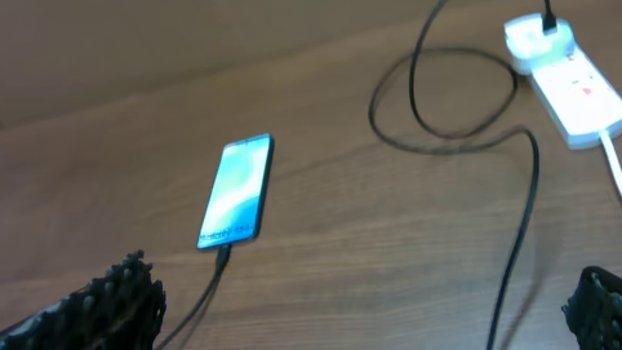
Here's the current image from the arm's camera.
(1) The phone at [231, 222] — how far ahead of the fingertips along the approach axis? A rough figure will do.
Solution: 32 cm
(2) Looking at the gripper, is the phone at [231, 222] off to its left or its right?
Solution: left
